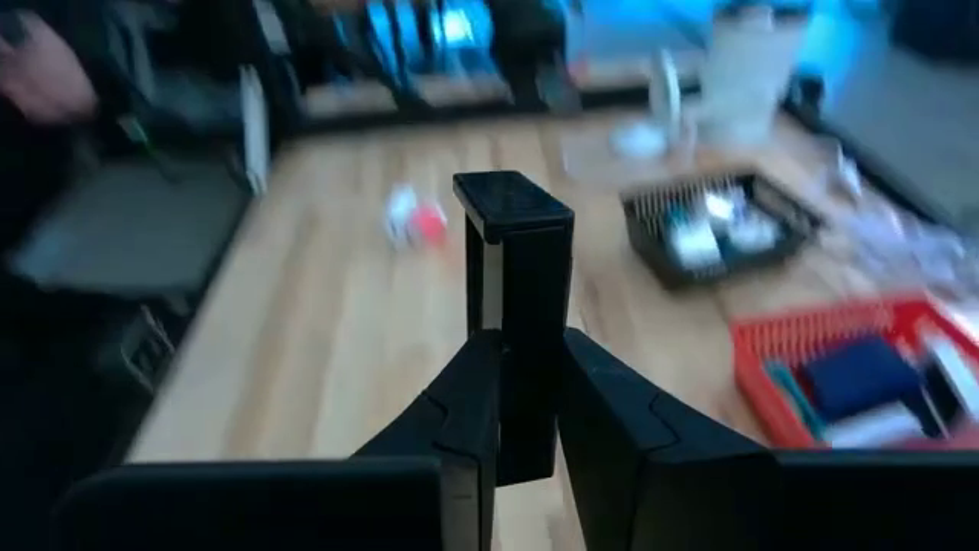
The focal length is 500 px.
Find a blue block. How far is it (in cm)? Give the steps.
Position in the image: (861, 377)
Edges: (813, 394), (903, 360)
Size in pixels = √((903 - 813)² + (394 - 360)²) = 96 px
Physical size ≈ 6.5 cm
Distance from the camera = focal length · physical size / size in pixels = 500 · 6.5 / 96 = 33.9 cm
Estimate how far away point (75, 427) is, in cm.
38.6
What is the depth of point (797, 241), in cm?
44.5
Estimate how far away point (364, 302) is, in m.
0.481
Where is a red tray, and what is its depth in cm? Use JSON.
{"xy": [790, 337], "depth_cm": 36.7}
